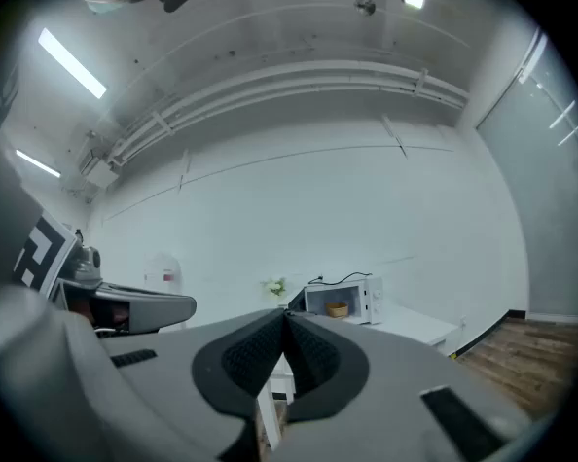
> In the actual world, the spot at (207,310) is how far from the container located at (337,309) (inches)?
Somewhere around 43 inches.
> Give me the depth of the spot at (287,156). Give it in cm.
About 139 centimetres.
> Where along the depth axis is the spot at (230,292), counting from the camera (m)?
Close to 1.13 metres.
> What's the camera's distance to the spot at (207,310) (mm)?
That's 1108 millimetres.
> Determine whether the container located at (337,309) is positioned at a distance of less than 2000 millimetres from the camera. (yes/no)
Yes.
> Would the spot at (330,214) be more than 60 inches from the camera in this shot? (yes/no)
No.
